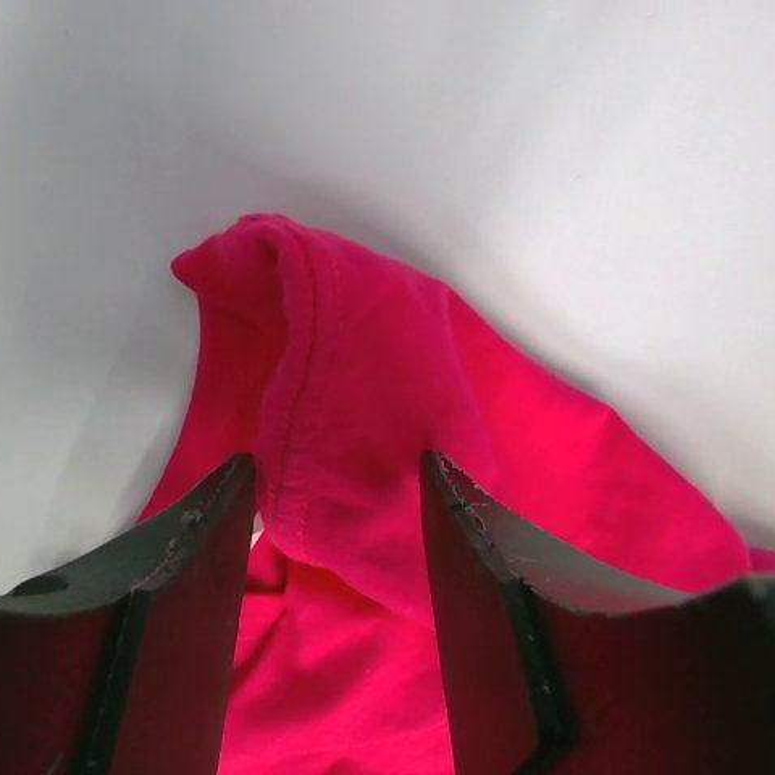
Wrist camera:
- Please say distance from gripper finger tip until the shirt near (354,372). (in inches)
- roughly 0.9 in
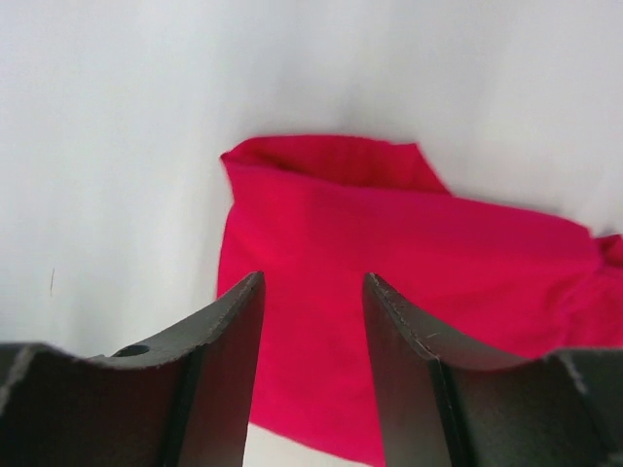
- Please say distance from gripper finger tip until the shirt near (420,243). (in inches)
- roughly 4.7 in
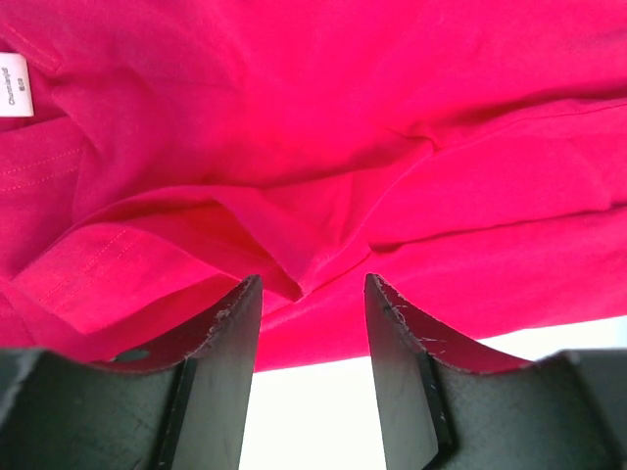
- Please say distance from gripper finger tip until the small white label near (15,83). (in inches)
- roughly 5.9 in
